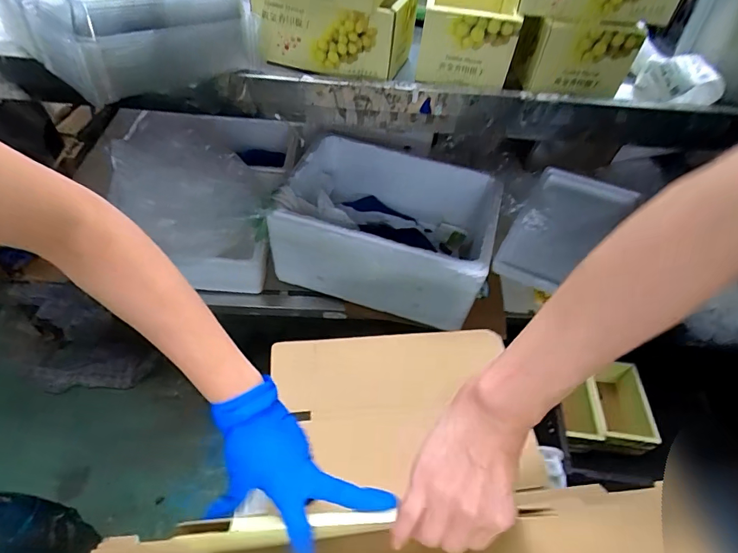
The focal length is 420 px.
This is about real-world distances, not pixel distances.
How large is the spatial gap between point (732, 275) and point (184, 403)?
128.4 cm

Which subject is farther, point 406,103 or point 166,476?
point 166,476

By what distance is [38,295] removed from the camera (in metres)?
1.139

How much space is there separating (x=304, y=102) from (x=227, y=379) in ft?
1.857

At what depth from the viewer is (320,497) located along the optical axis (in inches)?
14.31

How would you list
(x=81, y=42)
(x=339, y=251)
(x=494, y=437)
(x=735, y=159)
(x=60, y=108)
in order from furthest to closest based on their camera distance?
(x=60, y=108)
(x=339, y=251)
(x=81, y=42)
(x=494, y=437)
(x=735, y=159)

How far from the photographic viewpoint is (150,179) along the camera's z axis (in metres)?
1.056

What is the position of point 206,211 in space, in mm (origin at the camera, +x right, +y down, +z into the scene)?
(-397, -160, 1031)

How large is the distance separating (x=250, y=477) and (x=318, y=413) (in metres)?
0.255

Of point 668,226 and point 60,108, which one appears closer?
point 668,226

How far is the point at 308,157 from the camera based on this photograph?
1376 mm

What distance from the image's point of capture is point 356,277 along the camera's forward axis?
42.86 inches

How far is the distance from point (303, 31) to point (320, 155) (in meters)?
0.598

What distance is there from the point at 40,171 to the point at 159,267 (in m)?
0.098

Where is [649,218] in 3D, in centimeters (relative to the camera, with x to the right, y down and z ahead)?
(19.1, -3.9, 28.7)

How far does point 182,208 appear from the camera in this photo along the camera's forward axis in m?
1.054

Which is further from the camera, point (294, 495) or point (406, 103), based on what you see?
point (406, 103)

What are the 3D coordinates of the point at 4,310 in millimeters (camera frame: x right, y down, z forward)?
(-1150, 107, 1330)

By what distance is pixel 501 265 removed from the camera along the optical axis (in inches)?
48.74

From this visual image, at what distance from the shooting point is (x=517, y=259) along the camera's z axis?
125.4cm

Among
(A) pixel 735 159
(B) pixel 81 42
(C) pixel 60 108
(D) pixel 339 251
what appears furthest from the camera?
(C) pixel 60 108

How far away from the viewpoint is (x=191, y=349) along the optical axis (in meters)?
0.351
